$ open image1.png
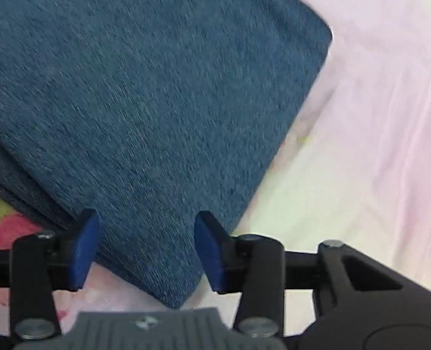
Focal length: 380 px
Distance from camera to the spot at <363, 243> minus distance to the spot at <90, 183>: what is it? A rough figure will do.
71mm
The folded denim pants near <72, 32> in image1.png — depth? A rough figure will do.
197mm
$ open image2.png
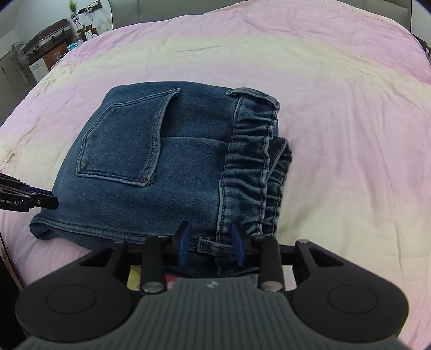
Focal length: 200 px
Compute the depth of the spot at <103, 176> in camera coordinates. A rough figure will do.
178mm
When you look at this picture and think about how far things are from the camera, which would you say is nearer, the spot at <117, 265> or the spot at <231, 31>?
the spot at <117, 265>
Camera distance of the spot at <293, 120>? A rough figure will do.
280mm
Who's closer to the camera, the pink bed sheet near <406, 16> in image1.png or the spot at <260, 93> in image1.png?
the spot at <260, 93> in image1.png
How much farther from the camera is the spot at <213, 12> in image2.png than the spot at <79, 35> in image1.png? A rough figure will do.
420mm
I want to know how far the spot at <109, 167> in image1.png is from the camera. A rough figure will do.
185mm
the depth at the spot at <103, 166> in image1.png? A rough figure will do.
184mm
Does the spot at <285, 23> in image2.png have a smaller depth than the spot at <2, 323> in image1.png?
no
